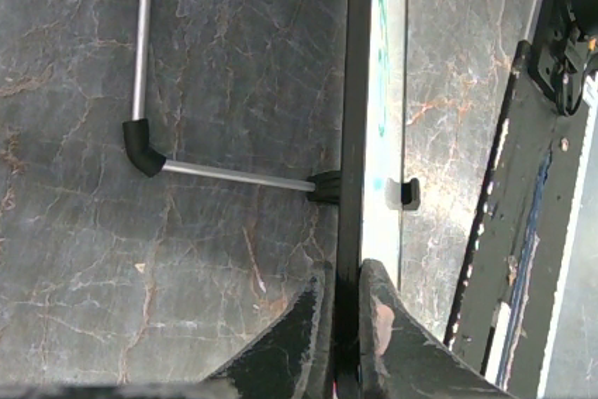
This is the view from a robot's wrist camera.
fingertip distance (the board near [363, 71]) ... 4.9 centimetres
